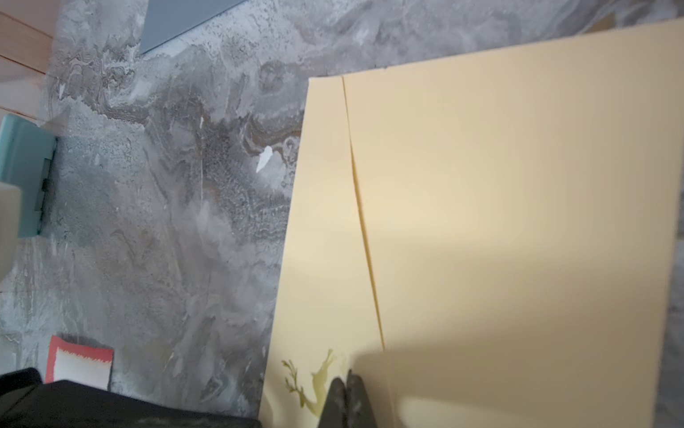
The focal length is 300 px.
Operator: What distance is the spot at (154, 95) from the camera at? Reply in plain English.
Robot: It's roughly 22.0 cm from the lens.
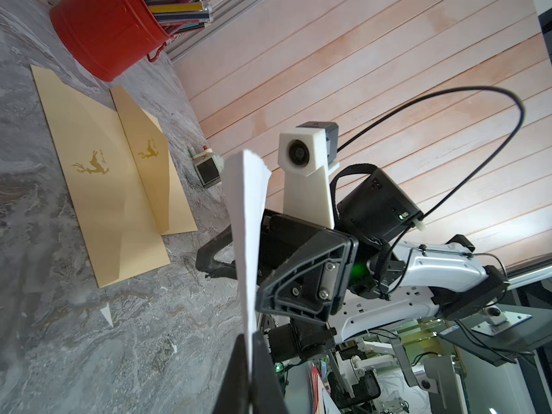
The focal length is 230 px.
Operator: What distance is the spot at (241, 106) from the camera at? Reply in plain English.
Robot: It's roughly 73.0 cm from the lens.
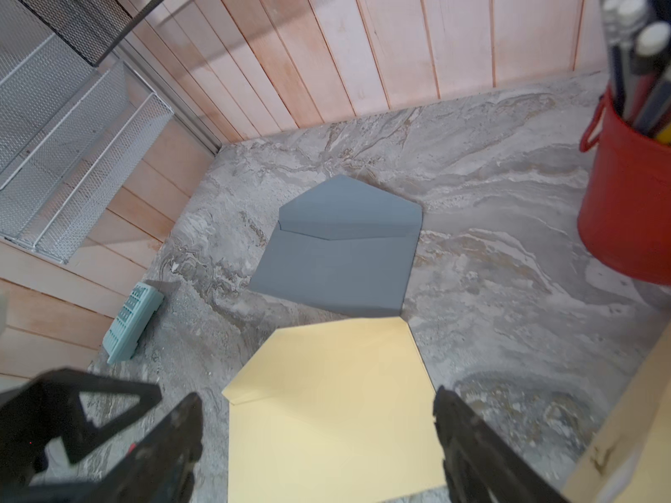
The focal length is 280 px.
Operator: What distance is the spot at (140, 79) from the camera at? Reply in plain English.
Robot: It's roughly 53.7 cm from the lens.
